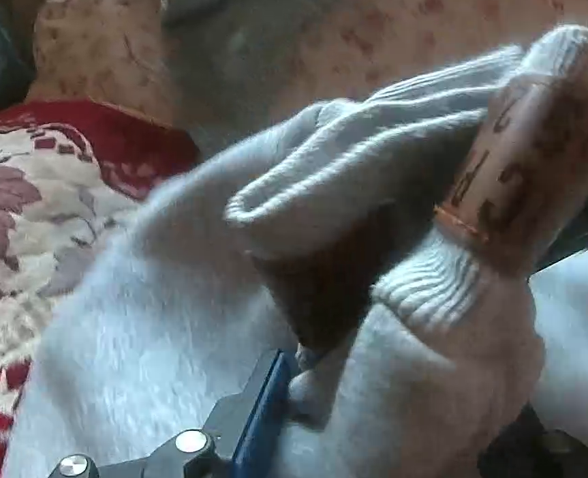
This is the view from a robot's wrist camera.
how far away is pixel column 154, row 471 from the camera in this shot Roughly 6.7 cm.
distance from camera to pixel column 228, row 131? Roughly 50.7 cm.
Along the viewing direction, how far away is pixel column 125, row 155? Roughly 53.8 cm.
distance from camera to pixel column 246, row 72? Roughly 48.8 cm.
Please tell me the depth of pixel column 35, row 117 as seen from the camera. Roughly 54.8 cm.
